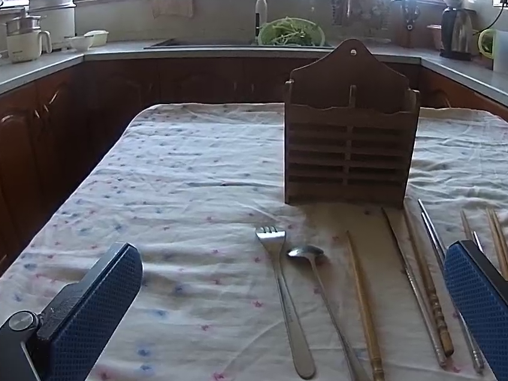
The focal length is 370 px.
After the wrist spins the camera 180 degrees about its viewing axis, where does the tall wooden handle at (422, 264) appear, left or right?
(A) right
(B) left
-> (B)
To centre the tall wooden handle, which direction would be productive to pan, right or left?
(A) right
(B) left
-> (A)
